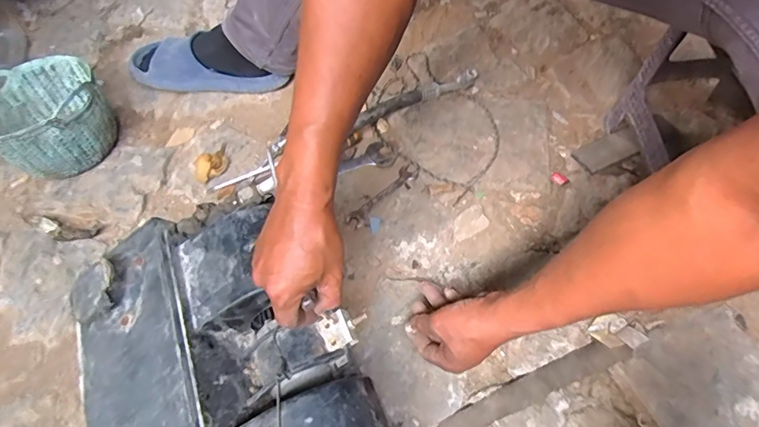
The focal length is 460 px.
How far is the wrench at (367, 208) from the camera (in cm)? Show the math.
Edge pixels: (355, 223), (418, 166)
Actual span across the line of sight: about 13.4 cm
Span in pixels = sqrt((418 - 355)^2 + (223 - 166)^2) = 85 px
Depth = focal length * actual span / span in pixels = 460 * 13.4 / 85 = 72.5 cm
